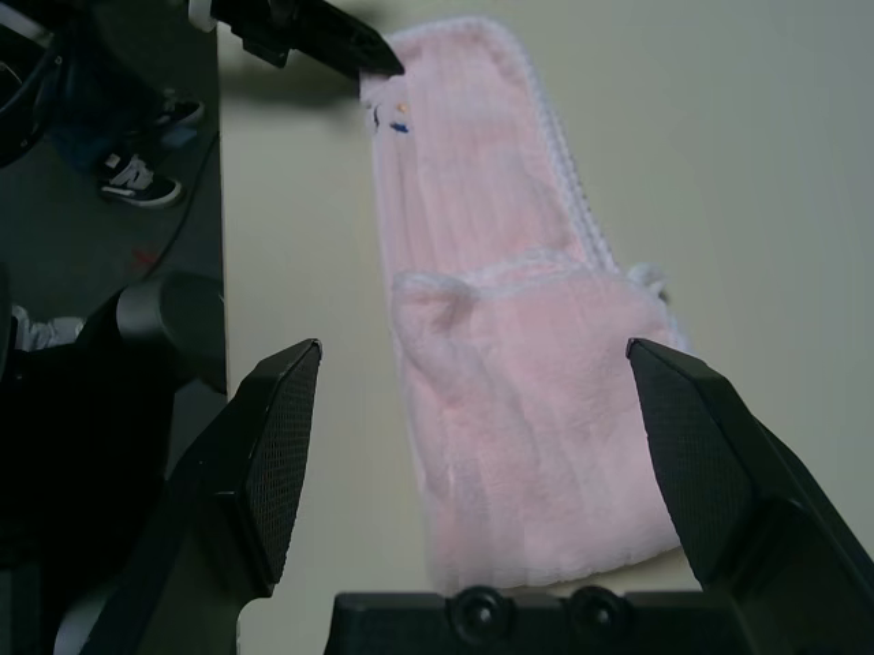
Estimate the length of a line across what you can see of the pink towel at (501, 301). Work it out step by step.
Physical size ~ 13.0 cm
Edge pixels: (393, 319), (642, 279)
Size in the image = sqrt((642 - 393)**2 + (319 - 279)**2) = 252 px
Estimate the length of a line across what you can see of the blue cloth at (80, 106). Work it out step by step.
Physical size ~ 22.3 cm
Edge pixels: (48, 135), (124, 67)
Size in the image = sqrt((124 - 48)**2 + (135 - 67)**2) = 102 px
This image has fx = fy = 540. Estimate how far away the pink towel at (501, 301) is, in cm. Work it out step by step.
Depth = focal length * physical size / size in the image = 540 * 13.0 / 252 = 27.9 cm
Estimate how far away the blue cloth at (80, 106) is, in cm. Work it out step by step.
Depth = focal length * physical size / size in the image = 540 * 22.3 / 102 = 118.1 cm
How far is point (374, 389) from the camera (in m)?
0.29
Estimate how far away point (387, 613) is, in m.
0.06
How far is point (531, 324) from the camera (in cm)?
26.5
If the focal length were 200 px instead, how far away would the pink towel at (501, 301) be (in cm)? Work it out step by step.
Depth = focal length * physical size / size in the image = 200 * 13.0 / 252 = 10.3 cm
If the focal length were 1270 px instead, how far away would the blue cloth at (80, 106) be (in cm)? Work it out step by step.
Depth = focal length * physical size / size in the image = 1270 * 22.3 / 102 = 277.7 cm
